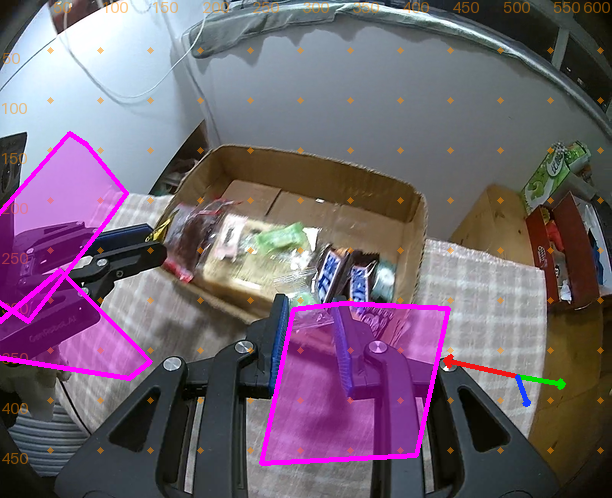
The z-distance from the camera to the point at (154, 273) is 265mm.
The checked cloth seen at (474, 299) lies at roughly 210mm from the camera.
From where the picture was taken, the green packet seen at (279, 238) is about 222mm away.
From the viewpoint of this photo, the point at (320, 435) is 167mm away.
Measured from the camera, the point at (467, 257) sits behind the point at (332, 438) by 69mm.
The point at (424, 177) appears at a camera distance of 675mm.
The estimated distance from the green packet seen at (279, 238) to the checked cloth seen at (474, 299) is 225mm.
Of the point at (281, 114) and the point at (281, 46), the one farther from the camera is the point at (281, 114).
